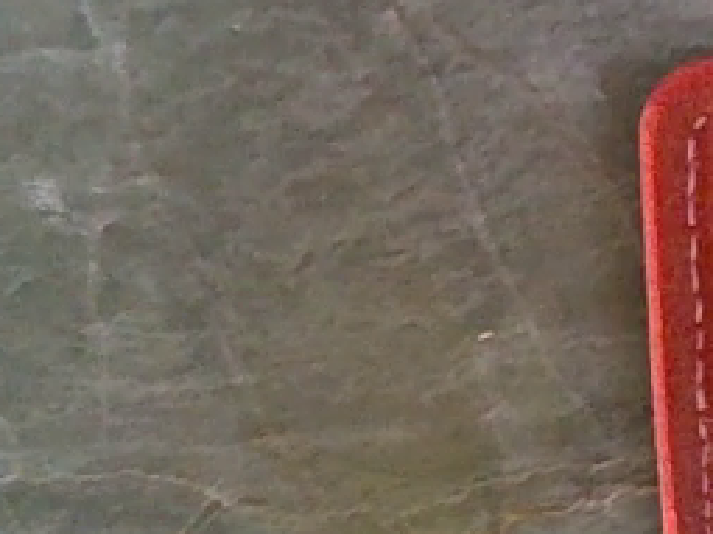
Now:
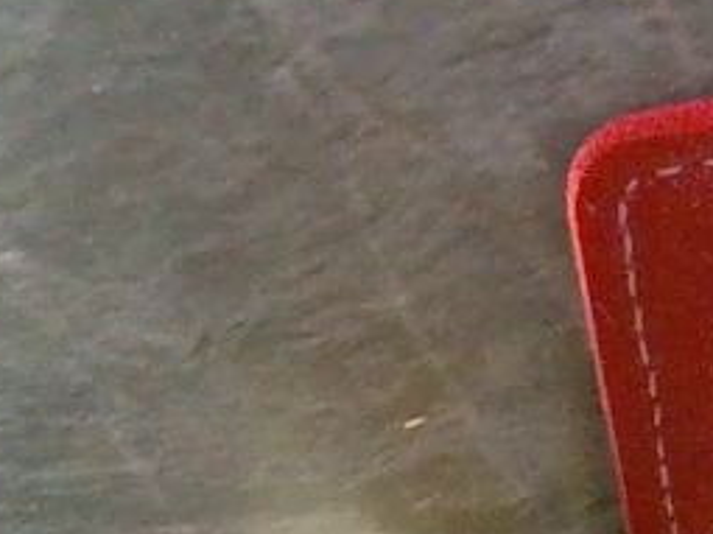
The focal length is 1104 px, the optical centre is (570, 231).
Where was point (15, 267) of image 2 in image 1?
[150, 189]
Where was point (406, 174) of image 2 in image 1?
[488, 105]
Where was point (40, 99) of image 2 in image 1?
[185, 38]
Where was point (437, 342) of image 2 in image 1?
[508, 259]
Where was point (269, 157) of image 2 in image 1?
[374, 90]
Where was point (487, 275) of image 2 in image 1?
[553, 196]
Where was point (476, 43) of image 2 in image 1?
out of view
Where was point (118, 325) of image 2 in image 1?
[235, 244]
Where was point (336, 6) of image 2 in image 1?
out of view
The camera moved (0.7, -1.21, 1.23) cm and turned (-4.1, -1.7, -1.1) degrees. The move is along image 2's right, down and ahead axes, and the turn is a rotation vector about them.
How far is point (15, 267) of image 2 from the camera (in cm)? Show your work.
In image 1: (150, 189)
Lens distortion: small
Without the rotation = (150, 189) rotated by (4.1, 1.7, 1.1) degrees = (187, 103)
Disparity in x = 187 - 15 = 172 px
Pixels from centre = 187 - 570 = -383 px
Depth = (focal length * move right - pixels from centre * move ahead) / disparity = (1104 * 0.7 - (-383) * 1.23) / 172 = (772.8 - (-471.09)) / 172 = 1243.89 / 172 = 7.2 cm
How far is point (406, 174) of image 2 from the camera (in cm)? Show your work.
In image 1: (488, 105)
Lens distortion: small
Without the rotation = (488, 105) rotated by (4.1, 1.7, 1.1) degrees = (523, 23)
Disparity in y = 23 - 174 = -151 px
Pixels from centre = 23 - 231 = -208 px
Depth = (focal length * move down - pixels from centre * move ahead) / disparity = (1104 * (-1.21) - (-208) * 1.23) / (-151) = (-1335.84 - (-255.84)) / (-151) = -1080 / (-151) = 7.2 cm
